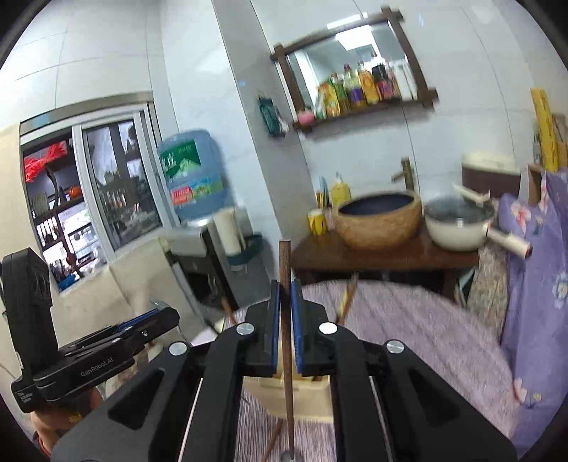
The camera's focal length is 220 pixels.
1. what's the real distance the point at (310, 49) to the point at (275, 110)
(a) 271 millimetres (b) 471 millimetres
b
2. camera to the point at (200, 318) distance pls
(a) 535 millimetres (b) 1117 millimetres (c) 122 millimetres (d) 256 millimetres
b
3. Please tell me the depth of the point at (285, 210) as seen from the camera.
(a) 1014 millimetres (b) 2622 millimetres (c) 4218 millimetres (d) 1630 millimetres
a
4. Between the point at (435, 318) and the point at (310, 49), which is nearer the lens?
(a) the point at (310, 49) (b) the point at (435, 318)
b
